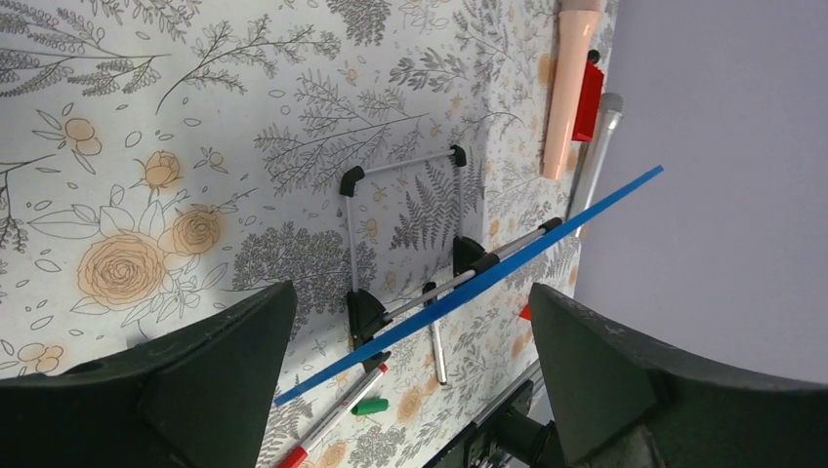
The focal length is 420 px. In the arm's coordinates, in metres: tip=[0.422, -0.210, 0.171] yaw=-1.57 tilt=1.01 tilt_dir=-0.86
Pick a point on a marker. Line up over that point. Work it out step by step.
Marker: at (311, 444)
Going straight down, the gripper lands at: (206, 220)
Error right in the image ≈ 0.056 m
Error up in the image ≈ -0.199 m
Image right, in the arm's axes = (cos(yaw), sin(yaw)) = (cos(-1.57), sin(-1.57)) = (0.001, -1.000)
Image up, in the arm's axes = (-sin(yaw), cos(yaw)) = (1.000, 0.001)
Move = error right · image right + error up · image up = 0.056 · (0.001, -1.000) + (-0.199) · (1.000, 0.001) = (-0.199, -0.056) m
New position = tip + move = (0.422, -0.210) + (-0.199, -0.056) = (0.223, -0.266) m
Length of the move = √((-0.199)² + (-0.056)²) = 0.207 m
Lined up to begin with (within 0.02 m)? 0.207 ≥ 0.02, so no
